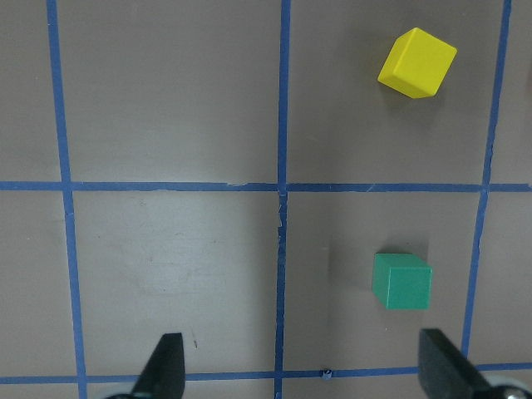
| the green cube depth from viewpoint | 16.6 inches. |
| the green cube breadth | 2.6 inches. |
